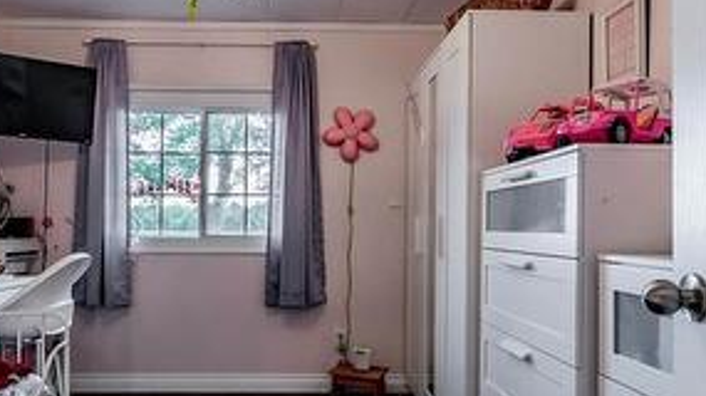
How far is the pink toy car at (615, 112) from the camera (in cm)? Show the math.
Edge pixels: (557, 125), (672, 120)
True span ~ 36.0 cm
Span in the image = sqrt((672 - 557)**2 + (125 - 120)**2) = 115 px
Focal length ~ 540 px
Depth = focal length * true span / span in the image = 540 * 36.0 / 115 = 169.0 cm
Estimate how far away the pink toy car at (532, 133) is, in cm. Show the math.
Edge pixels: (505, 160), (568, 110)
True span ~ 29.2 cm
Span in the image = sqrt((568 - 505)**2 + (160 - 110)**2) = 80 px
Depth = focal length * true span / span in the image = 540 * 29.2 / 80 = 197.1 cm
